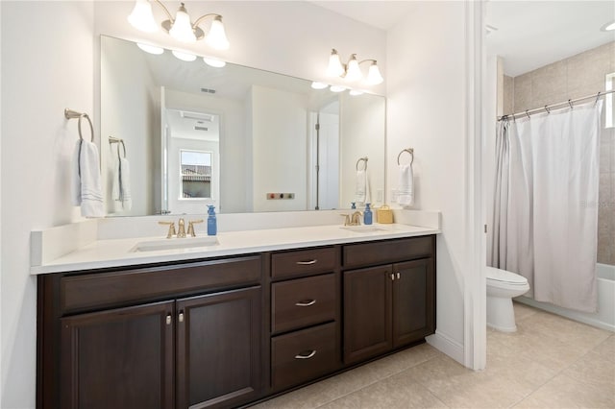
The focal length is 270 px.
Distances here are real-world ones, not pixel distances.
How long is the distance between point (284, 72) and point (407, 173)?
1223 millimetres

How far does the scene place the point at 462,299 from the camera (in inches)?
69.7

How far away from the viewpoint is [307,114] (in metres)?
2.14

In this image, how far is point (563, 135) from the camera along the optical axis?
2.43 metres

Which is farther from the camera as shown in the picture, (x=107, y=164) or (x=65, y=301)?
(x=107, y=164)

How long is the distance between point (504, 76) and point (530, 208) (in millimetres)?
1793

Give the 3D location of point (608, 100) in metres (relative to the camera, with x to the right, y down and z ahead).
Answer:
(2.93, -1.01, 2.60)

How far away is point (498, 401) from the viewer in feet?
4.60

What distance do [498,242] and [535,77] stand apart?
2019 millimetres

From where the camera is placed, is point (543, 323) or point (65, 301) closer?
point (65, 301)

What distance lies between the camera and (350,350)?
62.1 inches

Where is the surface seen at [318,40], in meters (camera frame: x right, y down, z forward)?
(0.09, -1.32, 2.15)

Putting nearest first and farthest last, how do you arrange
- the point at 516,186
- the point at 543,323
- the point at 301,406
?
the point at 301,406, the point at 543,323, the point at 516,186

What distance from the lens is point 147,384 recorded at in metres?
1.12

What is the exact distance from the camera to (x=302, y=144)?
6.93ft

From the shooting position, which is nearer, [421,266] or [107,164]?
[107,164]

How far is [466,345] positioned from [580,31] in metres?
2.96

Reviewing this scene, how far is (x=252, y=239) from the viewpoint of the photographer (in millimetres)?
1521

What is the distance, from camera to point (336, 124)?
2277mm

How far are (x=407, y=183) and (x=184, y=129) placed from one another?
1659mm

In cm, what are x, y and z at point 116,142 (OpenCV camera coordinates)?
(-112, -36, 157)

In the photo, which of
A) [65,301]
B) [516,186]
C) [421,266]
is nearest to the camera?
[65,301]

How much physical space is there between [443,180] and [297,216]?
1093 mm
